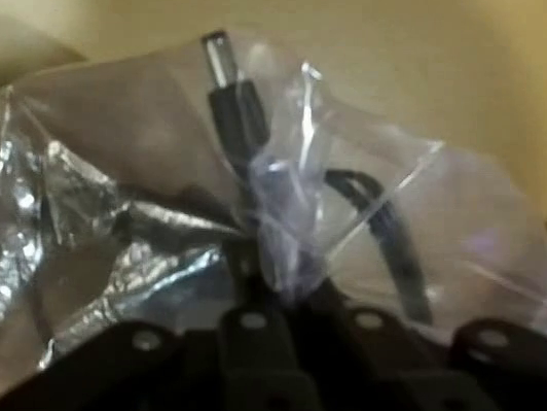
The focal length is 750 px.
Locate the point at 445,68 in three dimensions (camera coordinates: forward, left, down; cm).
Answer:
(39.4, -8.2, -6.7)

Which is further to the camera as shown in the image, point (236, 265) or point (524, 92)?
point (524, 92)

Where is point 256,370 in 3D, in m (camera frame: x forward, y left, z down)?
(0.109, 0.003, 0.024)

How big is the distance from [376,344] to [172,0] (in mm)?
265

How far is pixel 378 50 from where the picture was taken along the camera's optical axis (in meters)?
0.39

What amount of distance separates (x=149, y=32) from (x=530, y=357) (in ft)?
0.87

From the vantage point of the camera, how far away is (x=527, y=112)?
0.41 meters

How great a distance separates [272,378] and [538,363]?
0.143 ft

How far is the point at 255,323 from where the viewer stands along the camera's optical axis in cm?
13.0

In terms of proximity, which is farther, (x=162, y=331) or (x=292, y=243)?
(x=292, y=243)

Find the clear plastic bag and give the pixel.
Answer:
(183, 159)

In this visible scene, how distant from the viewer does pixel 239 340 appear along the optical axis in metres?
0.12

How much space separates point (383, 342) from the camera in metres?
0.13

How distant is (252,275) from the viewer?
6.04 inches

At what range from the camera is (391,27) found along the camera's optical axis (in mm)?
386

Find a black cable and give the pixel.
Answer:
(390,247)

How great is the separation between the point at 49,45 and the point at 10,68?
0.82 inches

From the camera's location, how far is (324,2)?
37.6 centimetres

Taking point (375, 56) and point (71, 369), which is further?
point (375, 56)
